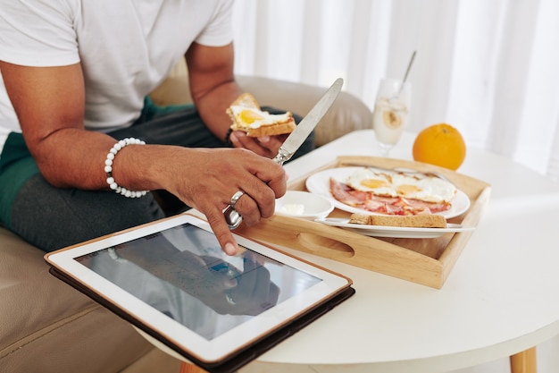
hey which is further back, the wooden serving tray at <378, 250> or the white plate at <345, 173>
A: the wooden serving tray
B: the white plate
B
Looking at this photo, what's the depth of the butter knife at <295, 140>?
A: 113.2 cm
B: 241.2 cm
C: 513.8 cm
A
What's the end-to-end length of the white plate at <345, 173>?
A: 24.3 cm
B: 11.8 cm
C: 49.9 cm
A
